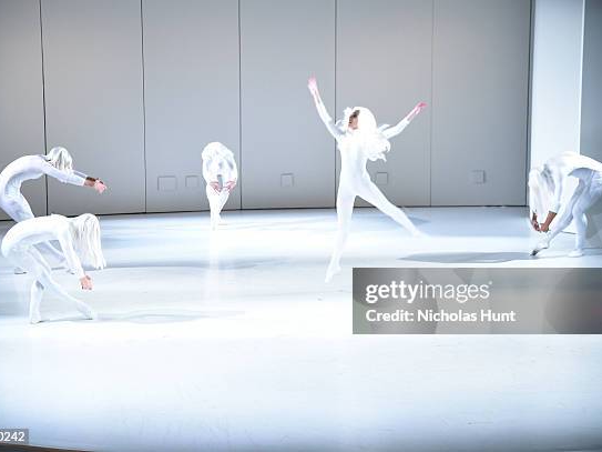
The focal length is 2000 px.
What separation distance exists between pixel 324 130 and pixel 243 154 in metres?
1.34

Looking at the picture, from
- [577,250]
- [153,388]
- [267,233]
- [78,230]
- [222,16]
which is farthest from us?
[222,16]

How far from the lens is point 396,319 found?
39.9ft

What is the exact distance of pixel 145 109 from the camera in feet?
94.1

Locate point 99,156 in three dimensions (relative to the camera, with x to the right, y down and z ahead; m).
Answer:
(-2.86, -0.99, 28.41)

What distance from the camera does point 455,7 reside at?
99.3 ft

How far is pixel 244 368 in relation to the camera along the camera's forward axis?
1151 cm

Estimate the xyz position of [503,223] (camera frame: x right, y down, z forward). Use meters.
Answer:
(2.62, -0.03, 25.92)

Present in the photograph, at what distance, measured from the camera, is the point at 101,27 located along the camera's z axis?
28.1 m

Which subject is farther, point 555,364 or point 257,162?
point 257,162

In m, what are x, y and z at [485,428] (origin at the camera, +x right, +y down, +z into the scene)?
(0.85, 0.93, 9.26)

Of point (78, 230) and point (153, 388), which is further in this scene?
point (78, 230)

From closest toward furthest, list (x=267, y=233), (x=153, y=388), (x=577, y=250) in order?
1. (x=153, y=388)
2. (x=577, y=250)
3. (x=267, y=233)

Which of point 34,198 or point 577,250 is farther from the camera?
point 34,198

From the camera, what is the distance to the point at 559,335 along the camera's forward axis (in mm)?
13086

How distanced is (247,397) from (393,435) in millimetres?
1432

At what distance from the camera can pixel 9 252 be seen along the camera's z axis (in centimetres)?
1345

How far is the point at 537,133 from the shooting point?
2597 cm

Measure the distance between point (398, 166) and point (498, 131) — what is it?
1.64 metres

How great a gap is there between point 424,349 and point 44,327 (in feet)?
9.26

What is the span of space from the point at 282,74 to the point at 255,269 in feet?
37.0

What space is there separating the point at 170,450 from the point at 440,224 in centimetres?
1734

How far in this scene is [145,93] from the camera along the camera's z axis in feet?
94.1
